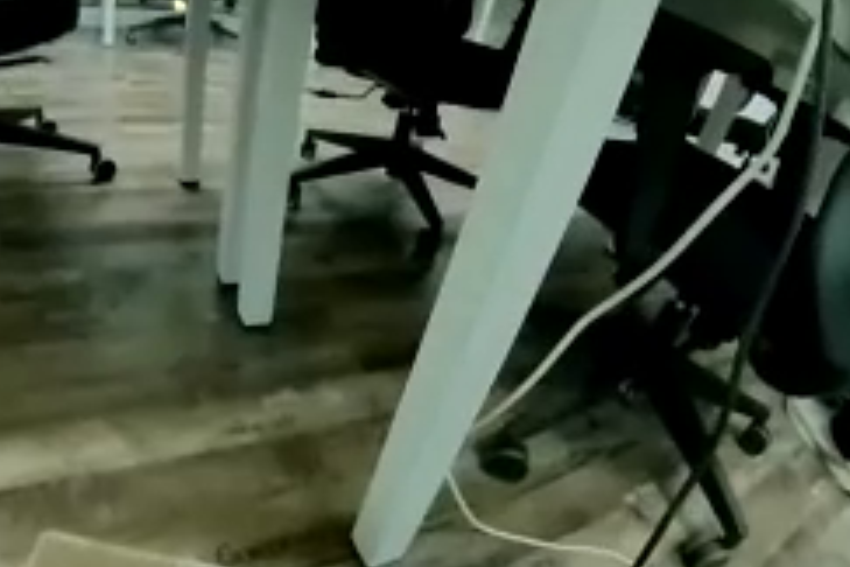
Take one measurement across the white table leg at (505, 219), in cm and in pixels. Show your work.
True size ≈ 6.8 cm
Opposite edges: (468, 207), (561, 238)
Size in the image = √((561 - 468)² + (238 - 207)²) = 98 px
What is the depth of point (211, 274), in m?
1.02
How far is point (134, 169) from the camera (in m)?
1.30
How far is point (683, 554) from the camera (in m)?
0.71
